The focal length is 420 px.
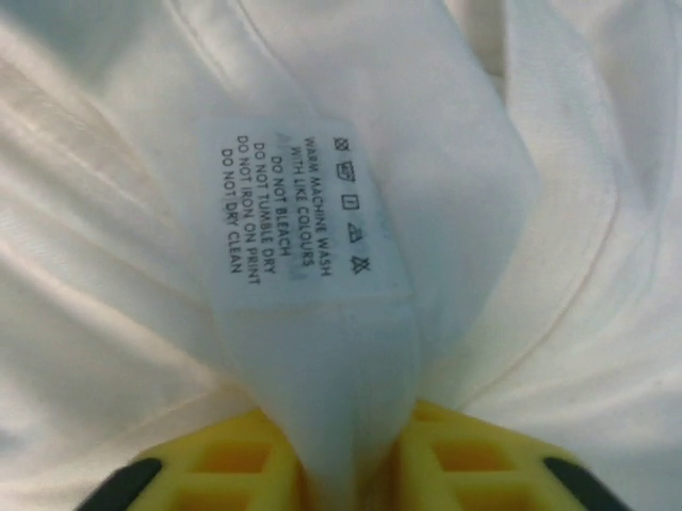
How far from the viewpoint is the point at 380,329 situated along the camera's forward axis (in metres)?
0.066

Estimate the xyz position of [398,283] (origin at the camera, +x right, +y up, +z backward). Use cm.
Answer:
(0.9, -0.4, -6.7)

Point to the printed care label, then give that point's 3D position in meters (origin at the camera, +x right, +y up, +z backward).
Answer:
(297, 218), at (-0.007, 0.006, -0.065)

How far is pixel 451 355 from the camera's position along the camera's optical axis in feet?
0.265

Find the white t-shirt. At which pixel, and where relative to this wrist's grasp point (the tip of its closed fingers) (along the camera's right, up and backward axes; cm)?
[352, 350], offset (0.0, 2.1, 2.9)

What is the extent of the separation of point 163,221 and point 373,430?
47 millimetres

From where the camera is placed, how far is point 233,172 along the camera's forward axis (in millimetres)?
64

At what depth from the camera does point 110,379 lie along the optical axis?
0.072 meters

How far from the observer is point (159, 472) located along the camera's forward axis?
0.060 m

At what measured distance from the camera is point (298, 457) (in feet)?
0.213

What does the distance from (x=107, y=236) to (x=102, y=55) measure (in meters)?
0.028

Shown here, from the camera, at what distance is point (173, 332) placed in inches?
2.72

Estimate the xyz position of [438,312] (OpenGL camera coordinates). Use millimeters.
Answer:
(17, -9, -74)

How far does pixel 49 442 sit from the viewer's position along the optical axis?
0.236 feet

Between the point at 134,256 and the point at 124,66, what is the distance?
29mm

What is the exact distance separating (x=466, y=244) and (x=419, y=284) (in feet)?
0.040
